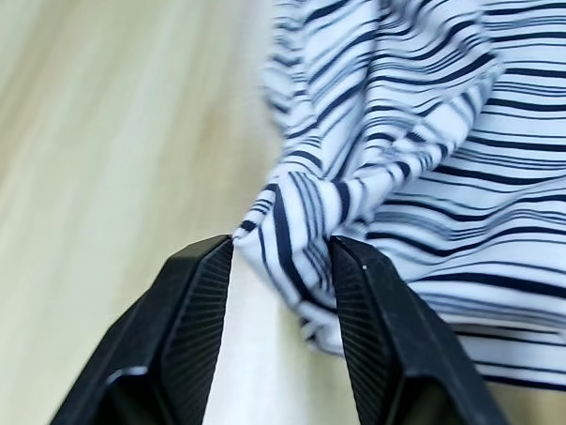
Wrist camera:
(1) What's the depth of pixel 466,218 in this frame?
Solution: 0.116 m
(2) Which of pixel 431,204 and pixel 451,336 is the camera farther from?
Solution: Pixel 431,204
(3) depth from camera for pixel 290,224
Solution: 0.093 m
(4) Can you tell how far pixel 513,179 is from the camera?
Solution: 0.120 m
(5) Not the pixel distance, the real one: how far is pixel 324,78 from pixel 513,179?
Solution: 0.103 m
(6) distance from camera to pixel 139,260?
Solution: 0.147 m
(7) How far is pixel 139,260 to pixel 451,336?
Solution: 0.142 m
